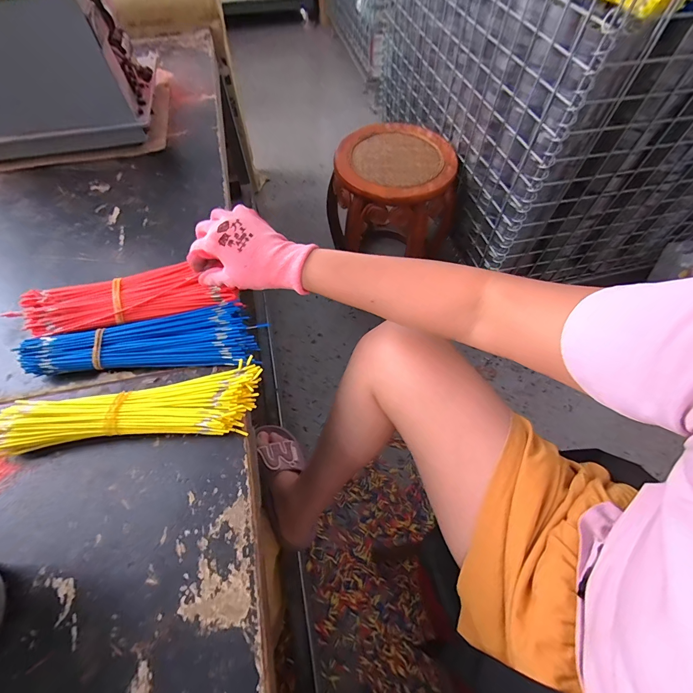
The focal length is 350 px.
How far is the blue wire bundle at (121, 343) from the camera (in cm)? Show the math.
Edge pixels: (21, 368), (252, 328)
Real size ≈ 27.3 cm
Apparent size = √((252 - 21)² + (368 - 328)²) = 234 px
Distance from the camera = focal length × real size / apparent size = 350 × 27.3 / 234 = 40.8 cm
